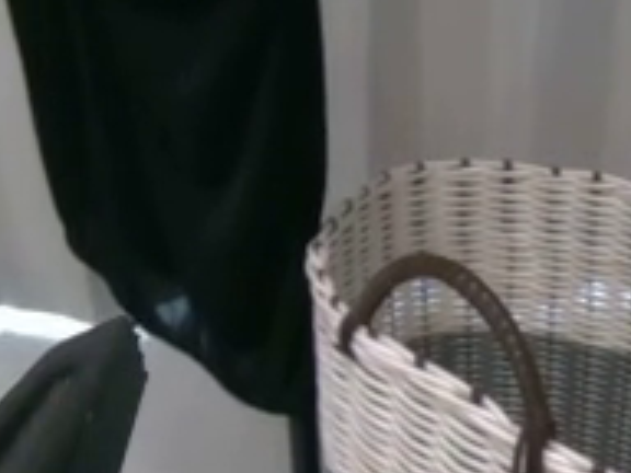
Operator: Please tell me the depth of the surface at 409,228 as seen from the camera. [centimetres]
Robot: Approximately 84.1 centimetres
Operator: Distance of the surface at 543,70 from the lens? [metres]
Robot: Approximately 1.401 metres
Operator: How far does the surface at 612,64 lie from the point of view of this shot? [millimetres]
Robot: Approximately 1404 millimetres
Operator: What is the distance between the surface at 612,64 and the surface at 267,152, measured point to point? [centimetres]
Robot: Approximately 87.0 centimetres
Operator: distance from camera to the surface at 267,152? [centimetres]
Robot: Approximately 66.1 centimetres
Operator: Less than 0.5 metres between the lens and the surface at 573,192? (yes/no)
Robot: No
